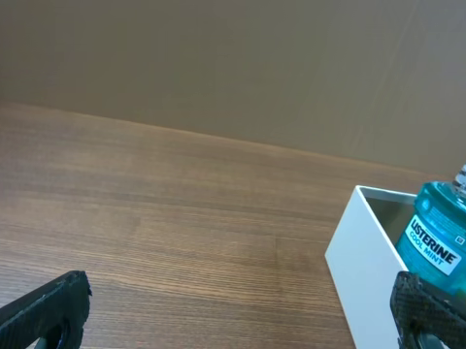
| viewer distance to the box at (x=365, y=263) | 27.9 centimeters |
| left or right the box at (x=365, y=263) | Right |
| fingertip plane to the blue mouthwash bottle | 14.0 centimeters |
| lateral correction for the blue mouthwash bottle | 17.7 centimeters to the right |
